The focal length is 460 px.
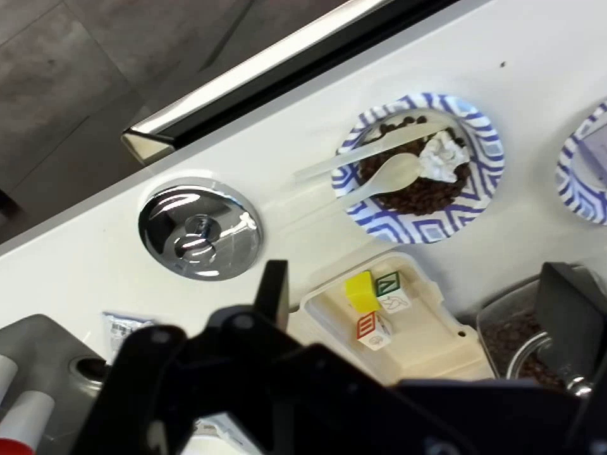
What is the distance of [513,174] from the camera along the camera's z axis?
1.454 feet

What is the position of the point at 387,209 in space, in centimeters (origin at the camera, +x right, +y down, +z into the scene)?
(8.4, -1.8, 45.8)

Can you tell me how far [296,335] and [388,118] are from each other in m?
0.29

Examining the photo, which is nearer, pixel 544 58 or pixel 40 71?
pixel 544 58

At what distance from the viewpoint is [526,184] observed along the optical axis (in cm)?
44.9

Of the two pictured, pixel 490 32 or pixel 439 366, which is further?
pixel 439 366

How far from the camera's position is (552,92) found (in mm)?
392

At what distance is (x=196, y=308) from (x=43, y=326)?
221mm

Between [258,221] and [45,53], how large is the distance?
3.647 ft

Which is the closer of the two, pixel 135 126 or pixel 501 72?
pixel 501 72

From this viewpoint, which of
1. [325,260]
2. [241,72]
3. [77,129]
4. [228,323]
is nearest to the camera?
[228,323]

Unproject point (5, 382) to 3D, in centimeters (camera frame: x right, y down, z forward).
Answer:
(-59.9, 31.1, 96.2)

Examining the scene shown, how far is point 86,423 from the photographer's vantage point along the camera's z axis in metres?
0.09

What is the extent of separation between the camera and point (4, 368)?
0.97m

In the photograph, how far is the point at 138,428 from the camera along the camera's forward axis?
8.2cm

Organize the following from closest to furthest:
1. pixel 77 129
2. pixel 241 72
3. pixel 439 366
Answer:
pixel 241 72 < pixel 439 366 < pixel 77 129

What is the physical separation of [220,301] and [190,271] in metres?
0.07

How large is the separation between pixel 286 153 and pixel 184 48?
3.095 feet

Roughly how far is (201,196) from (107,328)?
273 millimetres

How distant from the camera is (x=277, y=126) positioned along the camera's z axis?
0.43 metres

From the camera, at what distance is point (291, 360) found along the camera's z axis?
93 millimetres

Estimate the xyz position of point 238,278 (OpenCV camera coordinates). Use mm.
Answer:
(-76, 60, 549)

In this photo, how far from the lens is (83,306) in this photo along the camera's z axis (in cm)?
60.0
